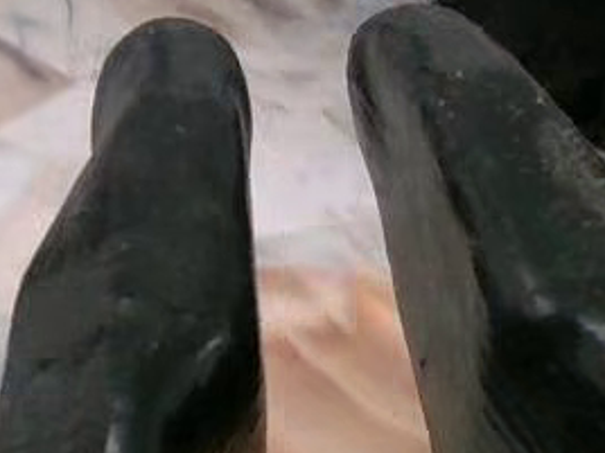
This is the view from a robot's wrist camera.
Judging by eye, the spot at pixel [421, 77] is 7.6cm from the camera.
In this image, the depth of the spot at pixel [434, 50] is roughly 7.9cm.
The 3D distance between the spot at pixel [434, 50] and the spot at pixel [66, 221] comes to 3.4cm.
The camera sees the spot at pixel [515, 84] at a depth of 7.9cm.
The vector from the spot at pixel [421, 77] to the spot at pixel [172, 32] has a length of 2.6cm.
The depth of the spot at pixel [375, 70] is 8.6cm.
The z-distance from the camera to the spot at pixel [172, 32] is 8.6cm.
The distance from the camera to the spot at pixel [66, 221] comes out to 6.8cm.
